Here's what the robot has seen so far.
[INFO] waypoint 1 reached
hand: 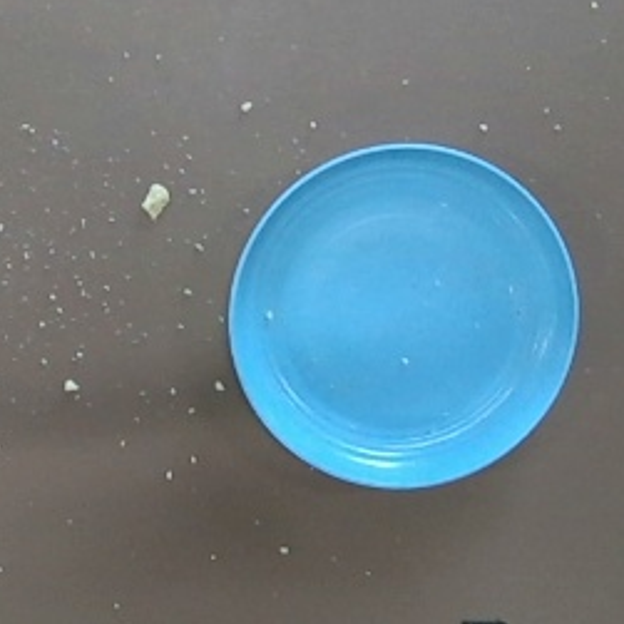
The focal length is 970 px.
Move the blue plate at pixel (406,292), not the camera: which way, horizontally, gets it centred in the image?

Left

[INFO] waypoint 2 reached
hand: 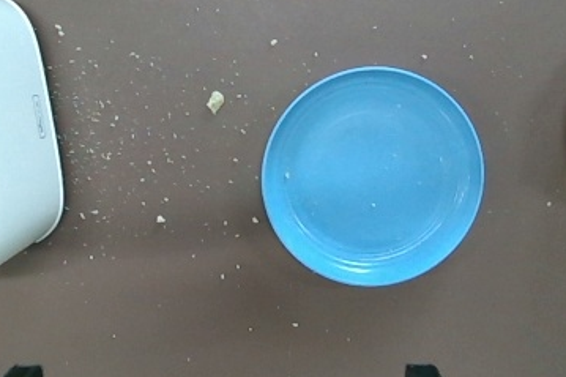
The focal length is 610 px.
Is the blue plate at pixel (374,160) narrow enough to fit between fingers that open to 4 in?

No

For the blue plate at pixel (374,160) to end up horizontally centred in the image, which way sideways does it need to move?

Left

